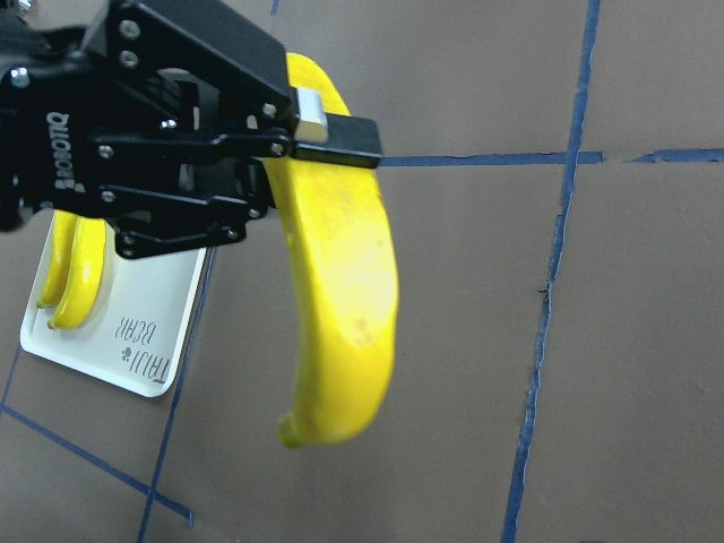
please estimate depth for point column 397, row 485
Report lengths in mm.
Roughly 440 mm.

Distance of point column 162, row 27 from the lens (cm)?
Roughly 14.9 cm.

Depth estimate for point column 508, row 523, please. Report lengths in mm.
Roughly 388 mm.

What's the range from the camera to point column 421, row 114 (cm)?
Roughly 51.5 cm.

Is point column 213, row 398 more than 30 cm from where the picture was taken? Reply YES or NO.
YES.

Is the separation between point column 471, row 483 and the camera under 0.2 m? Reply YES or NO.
NO.

